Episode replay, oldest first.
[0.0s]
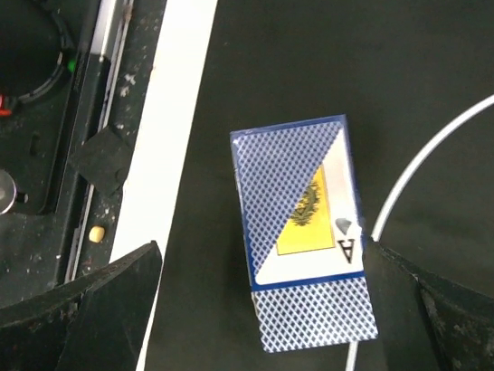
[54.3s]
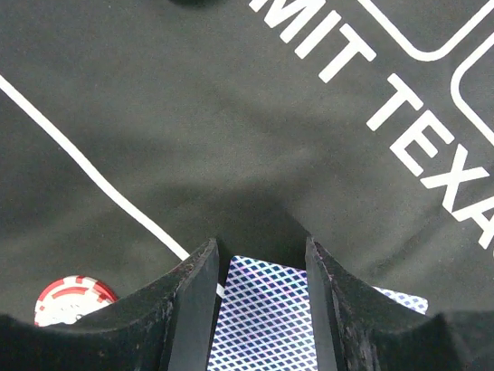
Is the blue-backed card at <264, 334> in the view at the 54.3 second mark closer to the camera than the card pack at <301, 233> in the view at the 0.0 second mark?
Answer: Yep
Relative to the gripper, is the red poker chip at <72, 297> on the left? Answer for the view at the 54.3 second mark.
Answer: Yep
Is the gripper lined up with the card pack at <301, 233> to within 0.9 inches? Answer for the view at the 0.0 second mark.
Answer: Nope
